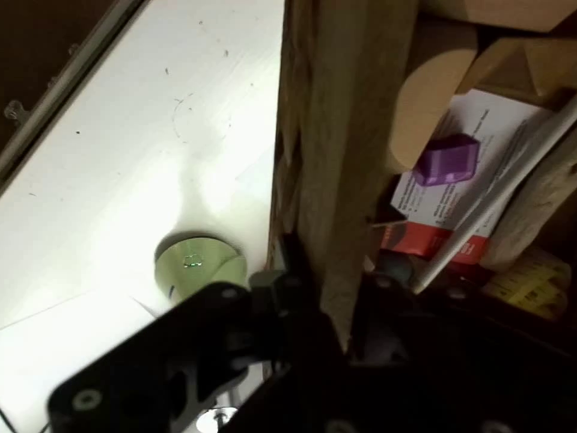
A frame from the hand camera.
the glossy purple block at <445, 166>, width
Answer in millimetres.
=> Around 28 millimetres, I'd say.
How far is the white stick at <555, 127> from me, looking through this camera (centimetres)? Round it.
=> Maybe 21 centimetres.
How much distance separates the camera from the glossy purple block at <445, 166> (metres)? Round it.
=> Looks like 0.21 metres.
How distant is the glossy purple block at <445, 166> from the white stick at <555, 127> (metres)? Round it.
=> About 0.05 metres, straight-line.
